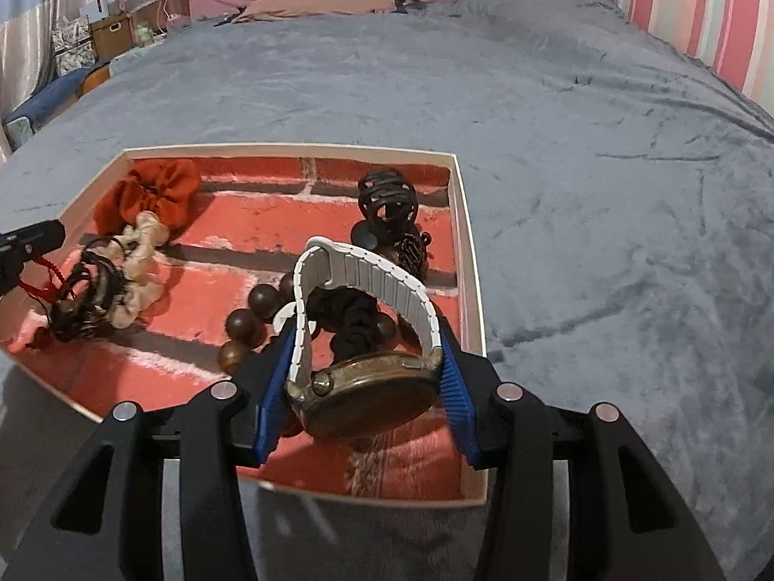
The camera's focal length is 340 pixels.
Operator: width check, the watch at <367, 395> vs 0.1 meters: is it wider
Robot: no
Operator: The red scrunchie at <161, 187> or the watch at <367, 395>, which one's closer?
Robot: the watch
